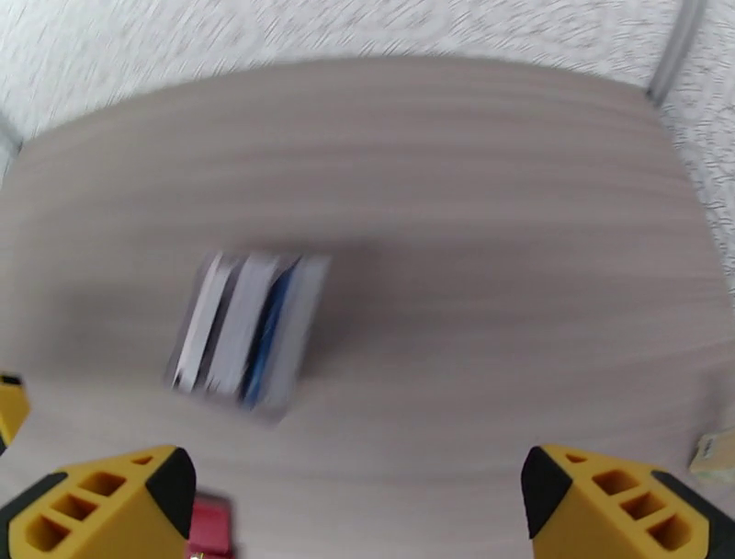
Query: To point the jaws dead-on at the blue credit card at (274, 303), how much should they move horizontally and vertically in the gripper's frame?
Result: 0.057 m to the left and 0.032 m down
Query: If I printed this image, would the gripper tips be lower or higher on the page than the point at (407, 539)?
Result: higher
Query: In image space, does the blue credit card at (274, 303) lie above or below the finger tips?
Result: above
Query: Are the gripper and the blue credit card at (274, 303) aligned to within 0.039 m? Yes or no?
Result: no
